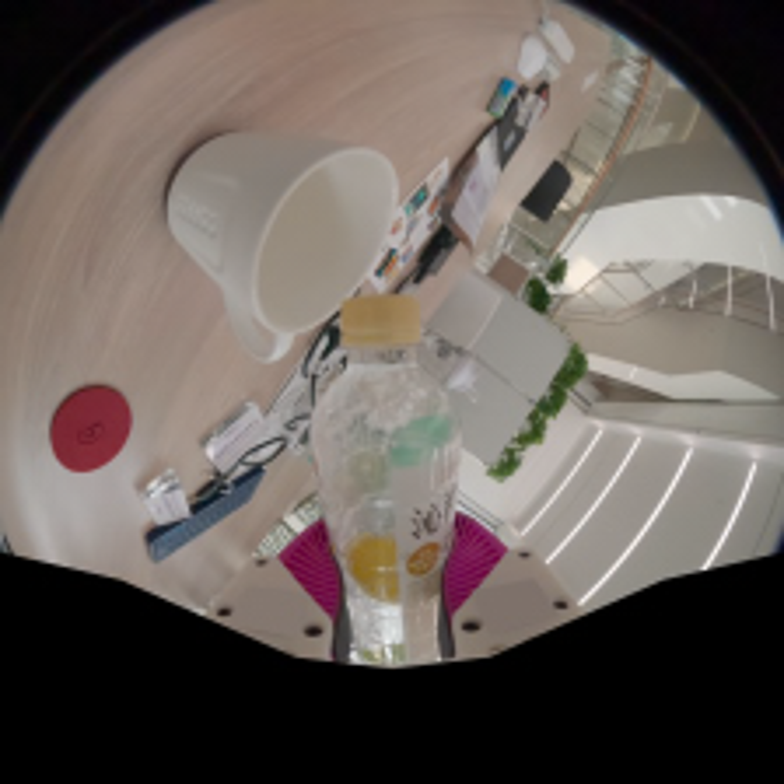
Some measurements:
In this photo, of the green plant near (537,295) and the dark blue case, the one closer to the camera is the dark blue case.
